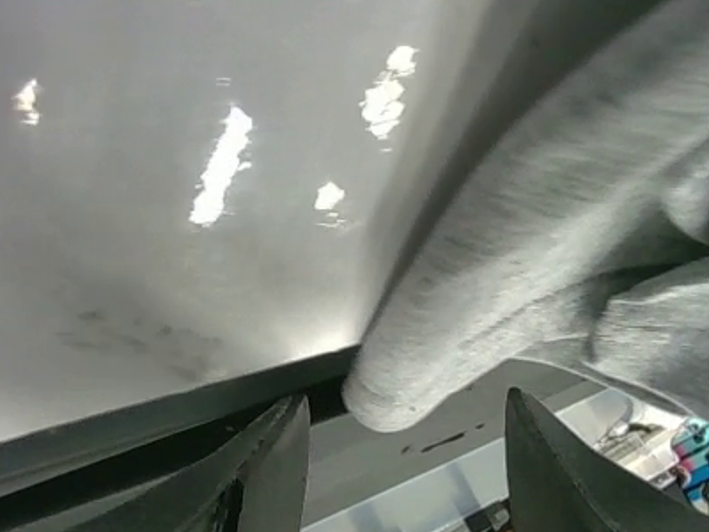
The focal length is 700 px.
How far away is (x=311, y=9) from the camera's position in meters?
0.069

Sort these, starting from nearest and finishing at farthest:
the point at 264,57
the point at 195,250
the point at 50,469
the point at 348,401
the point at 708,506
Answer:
1. the point at 264,57
2. the point at 195,250
3. the point at 50,469
4. the point at 348,401
5. the point at 708,506

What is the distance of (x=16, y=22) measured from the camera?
56mm

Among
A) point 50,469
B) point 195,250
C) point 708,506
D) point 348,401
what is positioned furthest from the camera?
point 708,506

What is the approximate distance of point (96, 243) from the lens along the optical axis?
83 millimetres

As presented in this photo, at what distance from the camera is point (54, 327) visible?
3.65 inches

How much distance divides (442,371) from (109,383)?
8.0cm

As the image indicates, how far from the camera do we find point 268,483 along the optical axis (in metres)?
0.105

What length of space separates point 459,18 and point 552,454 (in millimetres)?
63

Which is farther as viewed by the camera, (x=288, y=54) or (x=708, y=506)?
(x=708, y=506)

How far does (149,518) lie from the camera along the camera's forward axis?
81mm

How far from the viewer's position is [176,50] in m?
0.066

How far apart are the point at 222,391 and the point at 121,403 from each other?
0.083 feet

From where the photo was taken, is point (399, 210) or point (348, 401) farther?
point (348, 401)

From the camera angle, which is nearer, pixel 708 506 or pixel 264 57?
pixel 264 57

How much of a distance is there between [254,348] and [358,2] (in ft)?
0.240

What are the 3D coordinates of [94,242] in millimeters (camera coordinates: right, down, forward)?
(-30, -3, 83)

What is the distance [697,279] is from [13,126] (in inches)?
5.36

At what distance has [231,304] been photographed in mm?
111

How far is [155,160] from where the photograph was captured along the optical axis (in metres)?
0.076

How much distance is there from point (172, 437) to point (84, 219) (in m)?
0.084

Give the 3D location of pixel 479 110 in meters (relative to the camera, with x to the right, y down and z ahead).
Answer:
(0.018, -0.022, 0.099)

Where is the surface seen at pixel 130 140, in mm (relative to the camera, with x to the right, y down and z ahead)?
(-22, -12, 72)
